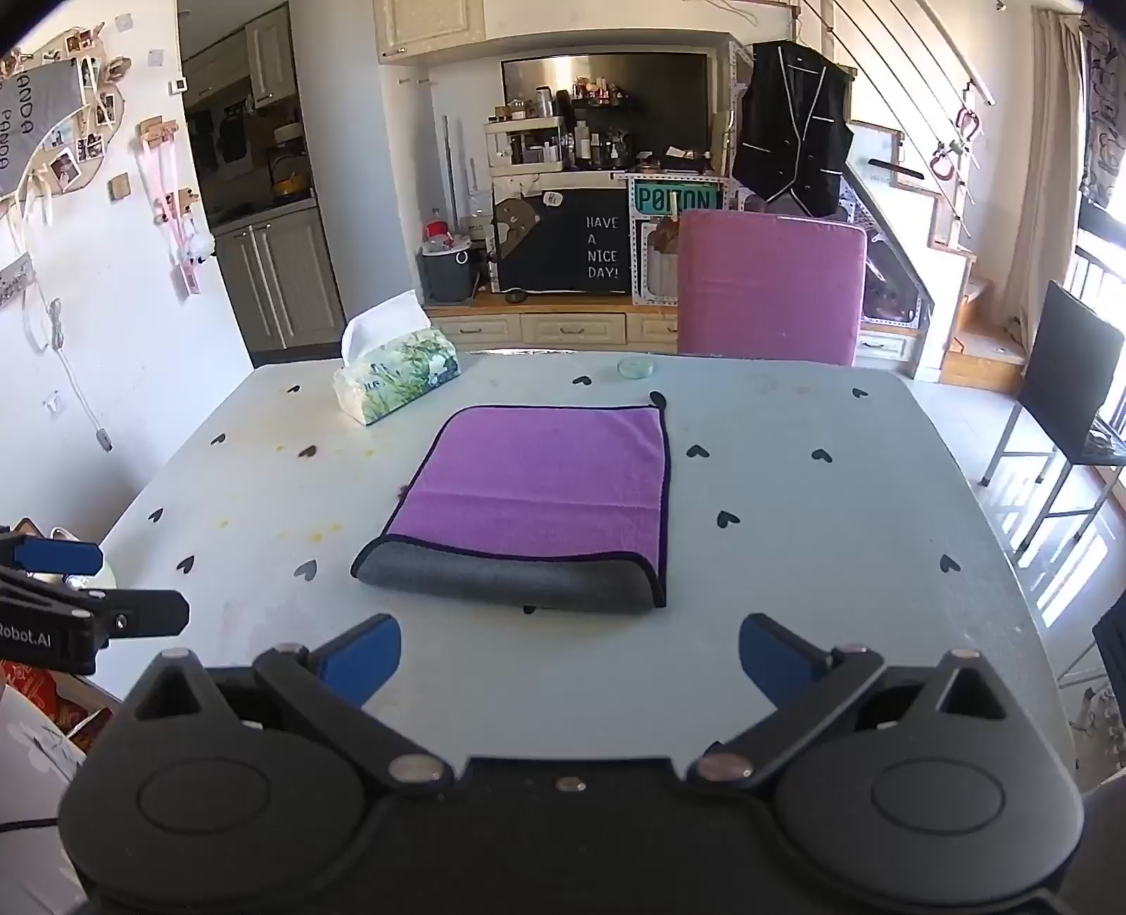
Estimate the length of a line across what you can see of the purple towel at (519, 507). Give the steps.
Physical span ≈ 29.8 cm
Opposite edges: (398, 507), (665, 507)
Span in pixels = 665 − 398 = 267 px
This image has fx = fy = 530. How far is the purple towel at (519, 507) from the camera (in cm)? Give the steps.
Distance from the camera = focal length × physical span ÷ span in pixels = 530 × 29.8 ÷ 267 = 59.2 cm
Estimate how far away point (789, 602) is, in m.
0.45
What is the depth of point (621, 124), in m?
1.94
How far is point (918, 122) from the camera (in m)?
1.42
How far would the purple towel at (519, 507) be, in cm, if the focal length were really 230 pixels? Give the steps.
Distance from the camera = focal length × physical span ÷ span in pixels = 230 × 29.8 ÷ 267 = 25.7 cm
